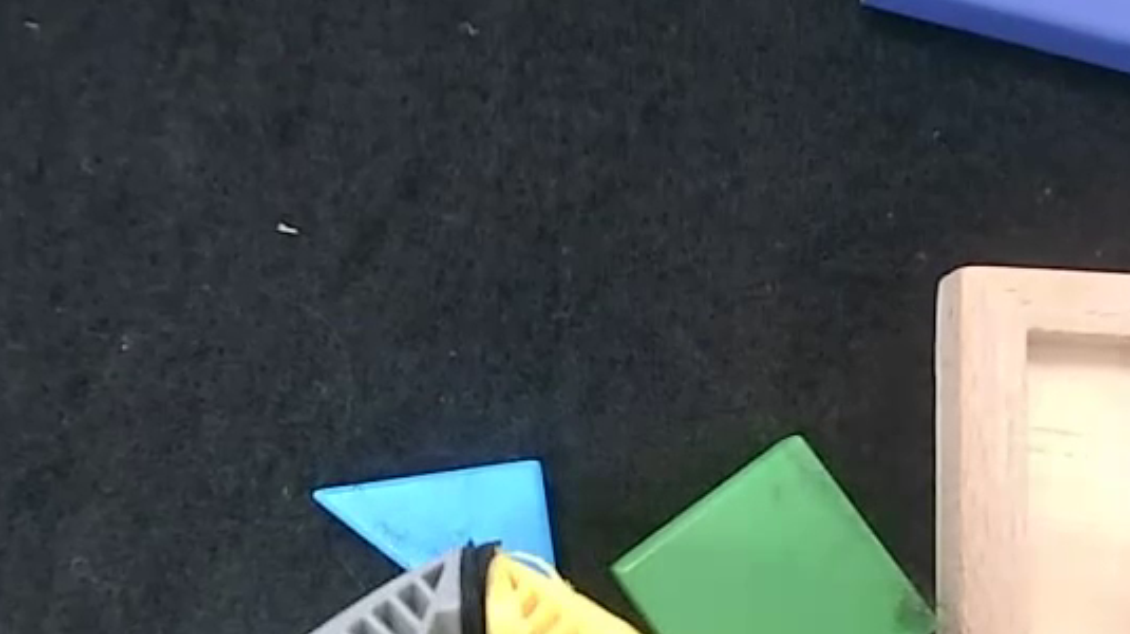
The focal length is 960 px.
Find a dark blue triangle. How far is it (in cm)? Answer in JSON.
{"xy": [1071, 1], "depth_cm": 15.4}
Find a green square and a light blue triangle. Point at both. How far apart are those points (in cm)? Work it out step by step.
Green square: at (771, 588), depth ≈ 14.0 cm
Light blue triangle: at (442, 510), depth ≈ 14.1 cm
Offset across the image ≈ 5.0 cm
Depth offset = 14.1 - 14.0 = 0.1 cm
Total distance = sqrt(offset across the image^2 + depth offset^2) = sqrt(5.0^2 + 0.1^2) = 5.0 cm
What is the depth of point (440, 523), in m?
0.141
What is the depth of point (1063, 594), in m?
0.147
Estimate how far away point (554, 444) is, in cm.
15.0
